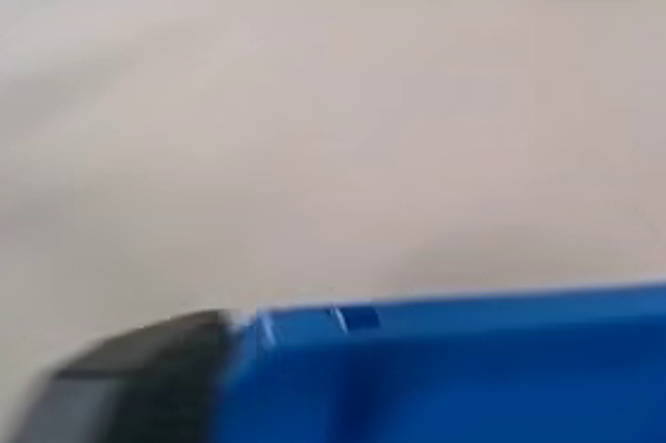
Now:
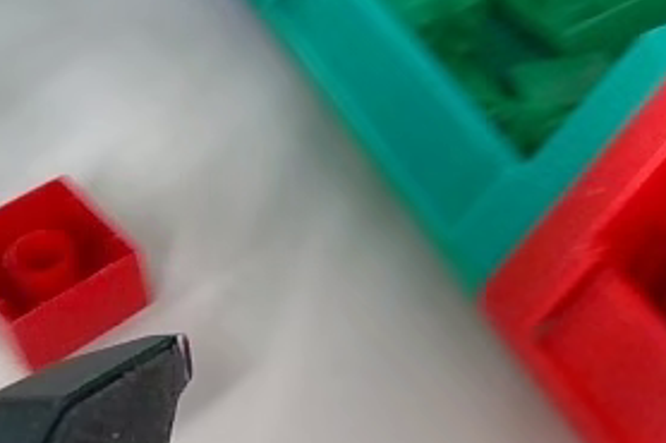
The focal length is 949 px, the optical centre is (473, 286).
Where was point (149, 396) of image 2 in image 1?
on the gripper
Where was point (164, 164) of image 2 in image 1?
out of view
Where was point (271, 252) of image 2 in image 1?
out of view
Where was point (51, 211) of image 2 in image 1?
out of view
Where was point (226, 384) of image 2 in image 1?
out of view
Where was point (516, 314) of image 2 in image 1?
out of view
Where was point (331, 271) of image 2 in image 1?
out of view
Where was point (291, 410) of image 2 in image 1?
out of view
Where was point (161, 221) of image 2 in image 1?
out of view
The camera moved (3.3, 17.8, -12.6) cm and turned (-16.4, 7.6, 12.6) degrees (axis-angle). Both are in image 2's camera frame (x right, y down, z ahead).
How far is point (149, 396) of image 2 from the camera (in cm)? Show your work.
Same point in image 1: it moves with the camera, so can't triangulate
Depth ≈ 8.9 cm
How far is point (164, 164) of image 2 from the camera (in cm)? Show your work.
Same point in image 1: out of view, so can't triangulate
Depth ≈ 25.9 cm
